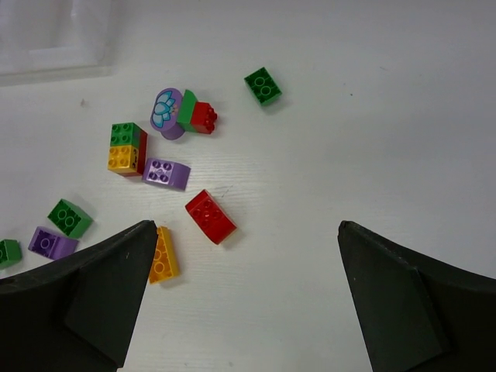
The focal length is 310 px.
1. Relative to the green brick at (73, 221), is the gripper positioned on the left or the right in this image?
right
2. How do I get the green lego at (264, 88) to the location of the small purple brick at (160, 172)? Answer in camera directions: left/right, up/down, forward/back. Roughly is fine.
left 134 mm, then down 109 mm, then back 3 mm
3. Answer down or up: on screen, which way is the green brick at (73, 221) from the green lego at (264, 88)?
down
